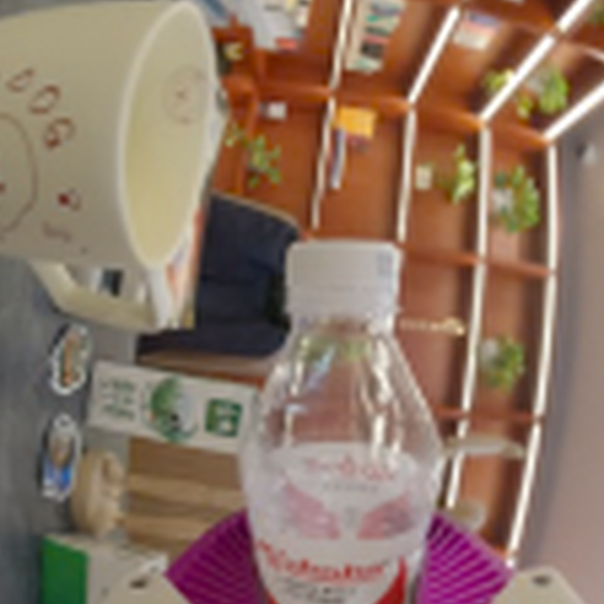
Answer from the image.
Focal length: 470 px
Q: Depth to the point at (515, 283), please. Answer in meters. A rough figure will do.
A: 2.4 m.
Q: Depth to the point at (515, 78), please. Answer in meters. A rough figure will do.
A: 1.9 m.
Q: Depth to the point at (245, 115), please. Answer in meters. A rough figure will do.
A: 2.4 m.
